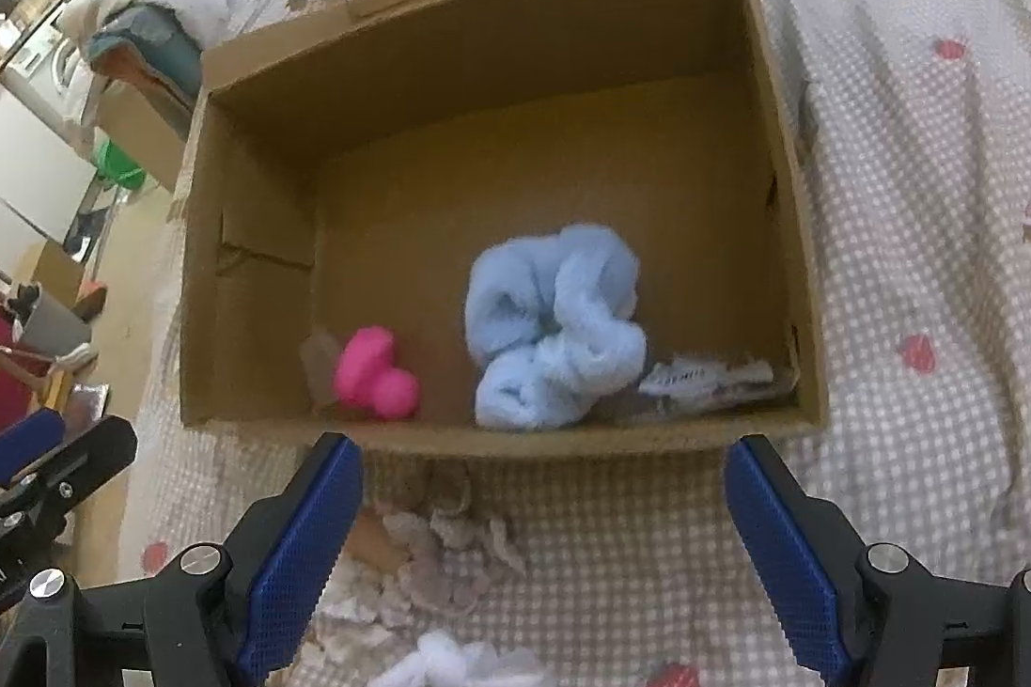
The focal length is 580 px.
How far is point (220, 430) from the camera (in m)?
0.237
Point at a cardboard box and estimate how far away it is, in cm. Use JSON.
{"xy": [576, 75], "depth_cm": 29.0}
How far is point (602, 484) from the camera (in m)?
0.235
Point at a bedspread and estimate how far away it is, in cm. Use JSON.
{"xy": [973, 33], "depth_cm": 27.4}
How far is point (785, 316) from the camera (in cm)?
23.4
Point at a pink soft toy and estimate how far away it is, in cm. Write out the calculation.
Location: (367, 377)
Edge pixels: (367, 409), (395, 340)
Size in the image = sqrt((395 - 367)**2 + (409 - 340)**2) = 74 px
Actual size ~ 4.0 cm
Depth = focal length * actual size / size in the image = 580 * 4.0 / 74 = 31.4 cm
